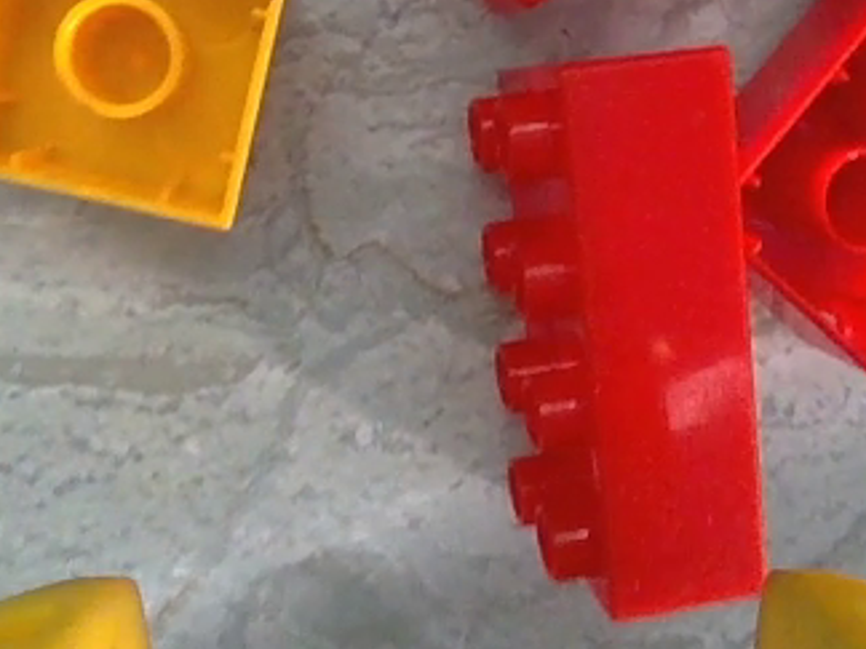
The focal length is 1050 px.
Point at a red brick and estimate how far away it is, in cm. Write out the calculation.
Pixel: (626, 332)
Endpoints: (596, 59), (652, 614)
Size in pixels = sqrt((652 - 596)^2 + (614 - 59)^2) = 558 px
True size ≈ 6.3 cm
Depth = focal length * true size / size in pixels = 1050 * 6.3 / 558 = 11.9 cm
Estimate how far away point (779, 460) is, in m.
0.154
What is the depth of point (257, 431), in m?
0.142
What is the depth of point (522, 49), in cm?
14.0
